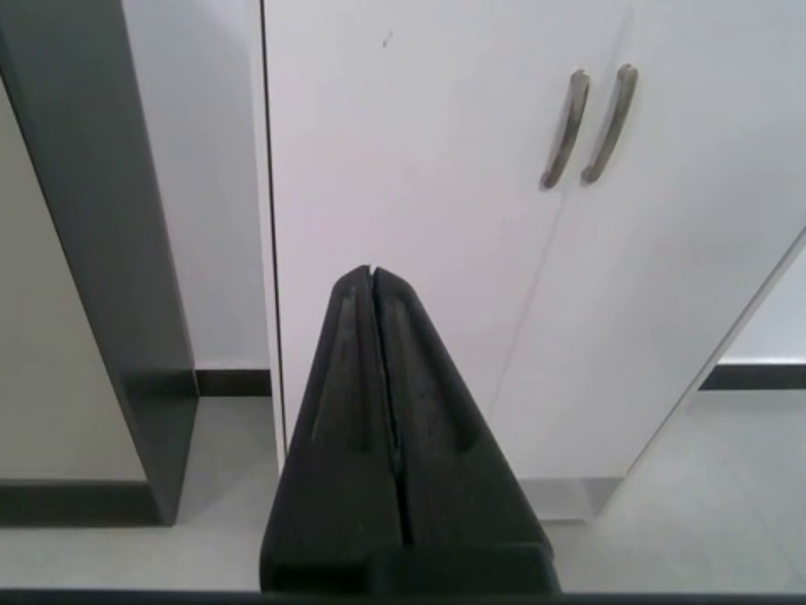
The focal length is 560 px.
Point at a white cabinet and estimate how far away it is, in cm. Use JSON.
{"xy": [413, 168], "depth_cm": 44.0}
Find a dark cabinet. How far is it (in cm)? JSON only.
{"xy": [78, 254], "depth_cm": 51.3}
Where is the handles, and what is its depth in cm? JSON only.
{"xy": [570, 131], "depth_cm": 41.2}
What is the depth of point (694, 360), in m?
0.624
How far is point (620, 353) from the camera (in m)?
0.609
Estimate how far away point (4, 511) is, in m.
0.872
